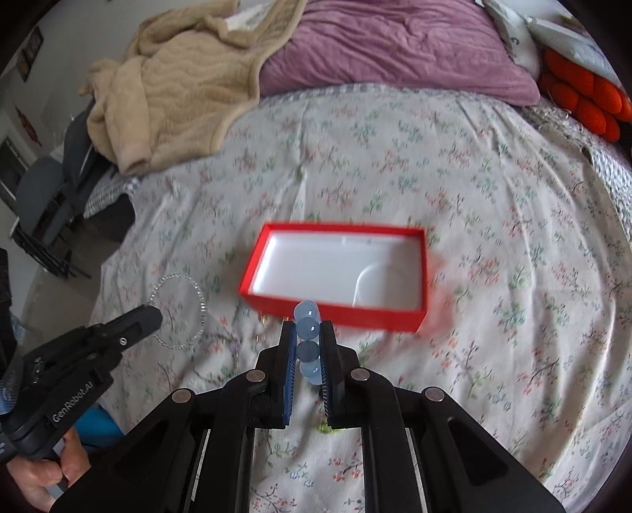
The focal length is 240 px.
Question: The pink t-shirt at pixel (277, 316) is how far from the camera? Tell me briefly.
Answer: I can't find the pink t-shirt in this picture.

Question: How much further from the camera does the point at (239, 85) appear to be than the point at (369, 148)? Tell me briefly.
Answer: My estimate is 13.1 cm.

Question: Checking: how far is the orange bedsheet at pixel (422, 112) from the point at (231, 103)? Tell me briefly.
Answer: I can't tell, because I don't see any orange bedsheet.

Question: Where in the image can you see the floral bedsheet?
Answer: (493, 276)

